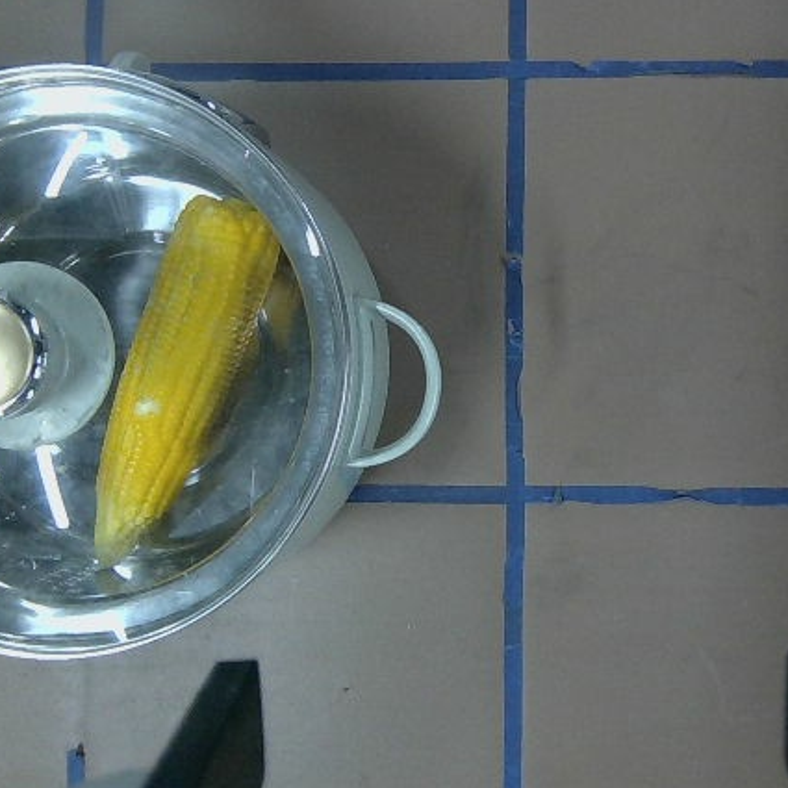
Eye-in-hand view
<question>Which one is less far from the gripper tips: the corn @ x=191, y=373 or the lid @ x=25, y=527?</question>
<answer>corn</answer>
